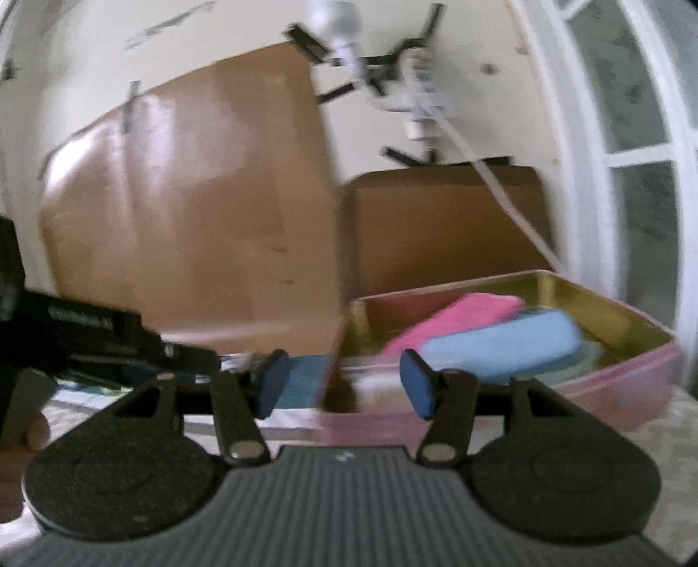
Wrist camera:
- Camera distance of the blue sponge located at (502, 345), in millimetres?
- It's roughly 230 millimetres from the lens.
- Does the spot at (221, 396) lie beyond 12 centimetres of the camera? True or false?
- false
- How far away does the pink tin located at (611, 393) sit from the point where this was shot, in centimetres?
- It's about 14.9 centimetres away.
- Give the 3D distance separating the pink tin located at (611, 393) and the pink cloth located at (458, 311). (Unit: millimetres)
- Around 188 millimetres.
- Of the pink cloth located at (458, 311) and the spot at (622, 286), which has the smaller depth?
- The pink cloth located at (458, 311) is closer.
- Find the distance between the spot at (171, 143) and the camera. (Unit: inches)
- Its depth is about 19.1 inches.
